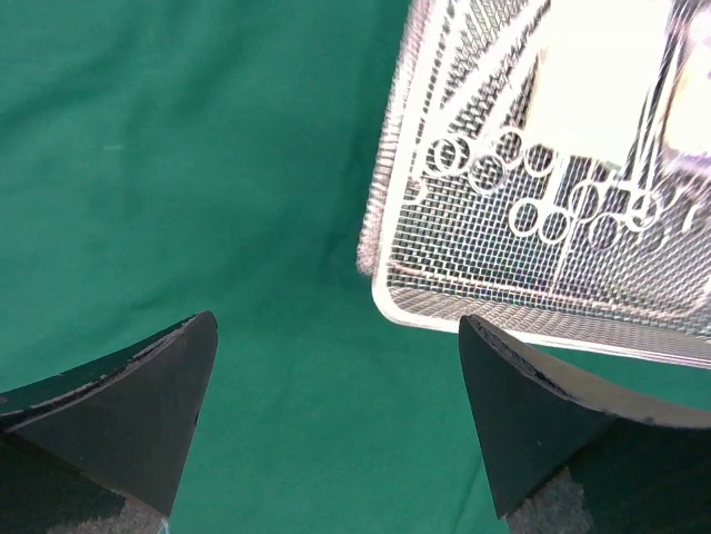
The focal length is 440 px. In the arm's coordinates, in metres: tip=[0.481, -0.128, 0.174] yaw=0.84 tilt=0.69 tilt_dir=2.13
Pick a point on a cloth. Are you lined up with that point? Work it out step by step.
Cloth: pixel (189, 141)
Spot straight below the gripper: (298, 246)
Offset right in the image ≈ -0.065 m
Offset up in the image ≈ 0.067 m
Image right, in the arm's axes = (cos(yaw), sin(yaw)) = (cos(0.84), sin(0.84)) = (0.667, 0.745)
Image up, in the arm's axes = (-sin(yaw), cos(yaw)) = (-0.745, 0.667)
Move = offset right · image right + offset up · image up = -0.065 · (0.667, 0.745) + 0.067 · (-0.745, 0.667) = (-0.093, -0.004) m
Goal = tip + move = (0.481, -0.128) + (-0.093, -0.004) = (0.388, -0.132) m
Distance to move = √((-0.093)² + (-0.004)²) = 0.093 m
Lined up (within 0.02 m)? 0.093 ≥ 0.02, so no
